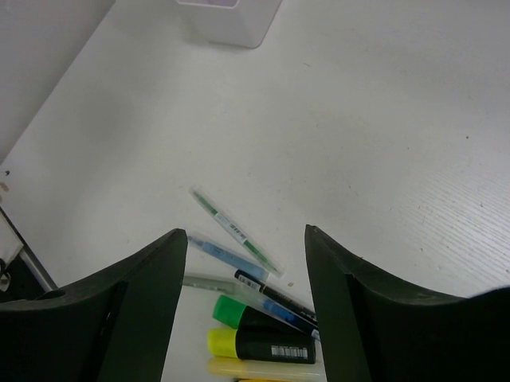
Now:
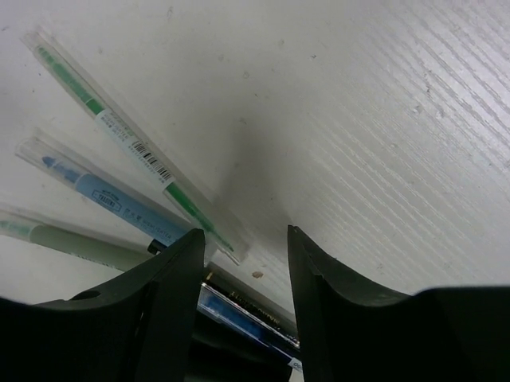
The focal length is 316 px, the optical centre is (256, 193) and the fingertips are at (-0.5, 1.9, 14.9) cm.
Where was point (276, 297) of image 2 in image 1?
[301, 296]
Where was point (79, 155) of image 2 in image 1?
[203, 235]
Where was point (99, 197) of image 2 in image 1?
[212, 250]
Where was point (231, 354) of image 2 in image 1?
[277, 331]
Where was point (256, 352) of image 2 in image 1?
[292, 329]
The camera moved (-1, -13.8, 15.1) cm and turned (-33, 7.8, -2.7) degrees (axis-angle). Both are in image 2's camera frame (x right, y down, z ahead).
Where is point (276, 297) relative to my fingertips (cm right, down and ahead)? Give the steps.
Match in image 1: (301, 296)
Lens distortion: small
Corrected for the turn = (301, 296) rotated by (33, -7.8, 2.7) degrees = (256, 109)
Shift in y = 109 - 297 = -188 px
Pixels from centre = 109 - 193 = -84 px
Depth = (focal length · move down - pixels from centre · move ahead) / shift = (316 · (-13.8) - (-84) · 15.1) / (-188) = (-4360.8 - (-1268.4)) / (-188) = -3092.4 / (-188) = 16.4 cm
Right of the camera = (x - centre x) · depth / focal length = (276 - 256) · 16.4 / 316 = 1.0 cm
Down from the camera = (y - centre y) · depth / focal length = (297 - 193) · 16.4 / 316 = 5.4 cm
Offset = (right, down, depth) - fingertips = (1.0, 5.4, 16.4) - (-0.5, 1.9, 14.9) = (1.5, 3.5, 1.5) cm
Between the fingers? no
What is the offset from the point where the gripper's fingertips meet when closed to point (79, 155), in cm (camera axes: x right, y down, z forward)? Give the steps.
Match in image 1: (203, 235)
Lens distortion: small
Corrected for the turn = (203, 235) rotated by (33, -7.8, 2.7) degrees = (151, 36)
Shift in y = 36 - 155 = -119 px
Pixels from centre = 36 - 193 = -157 px
Depth = (focal length · move down - pixels from centre · move ahead) / shift = (316 · (-13.8) - (-157) · 15.1) / (-119) = (-4360.8 - (-2370.7)) / (-119) = -1990.1 / (-119) = 16.7 cm
Right of the camera = (x - centre x) · depth / focal length = (79 - 256) · 16.7 / 316 = -9.4 cm
Down from the camera = (y - centre y) · depth / focal length = (155 - 193) · 16.7 / 316 = -2.0 cm
Offset = (right, down, depth) - fingertips = (-9.4, -2.0, 16.7) - (-0.5, 1.9, 14.9) = (-8.9, -3.9, 1.8) cm
Between the fingers? no
